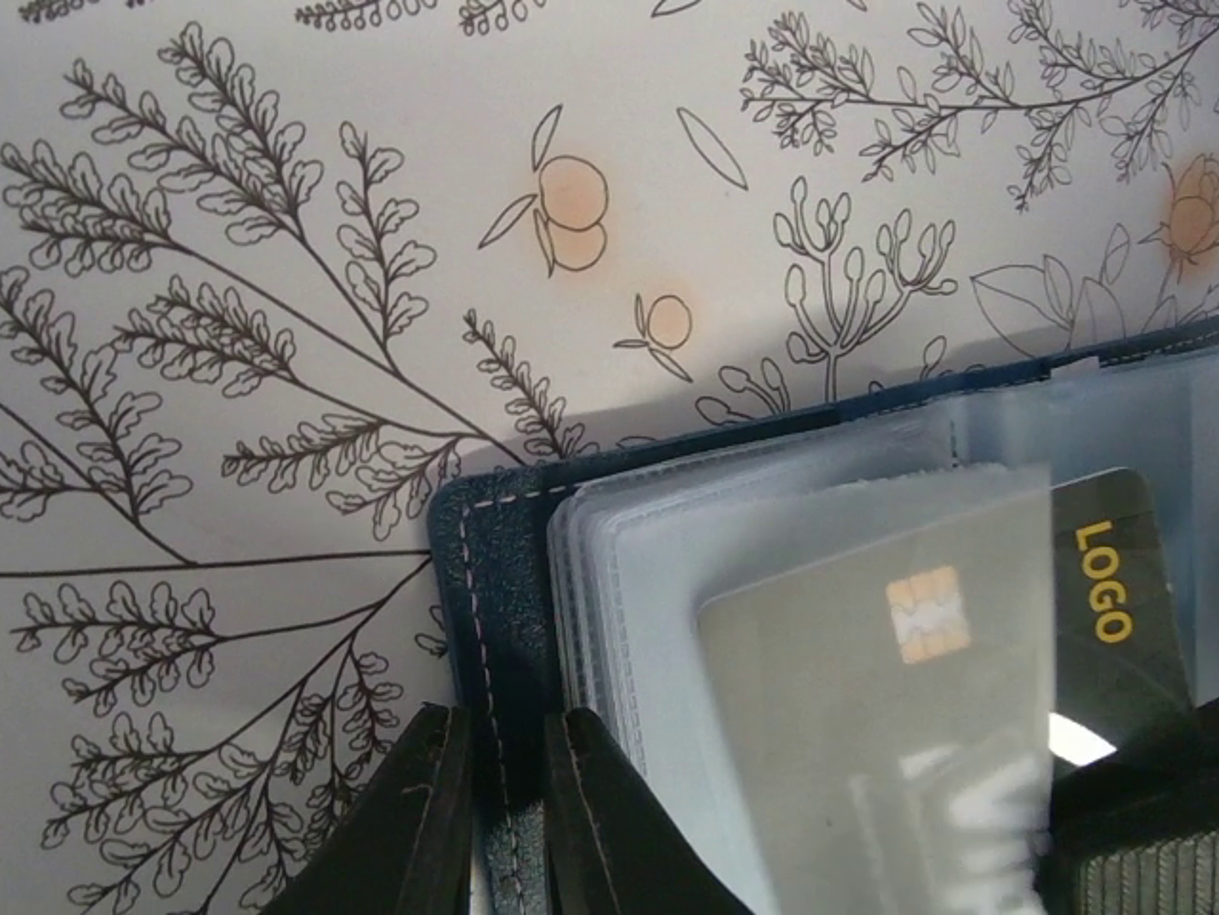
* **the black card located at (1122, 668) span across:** 1.3 centimetres
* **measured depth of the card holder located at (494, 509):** 9.6 centimetres
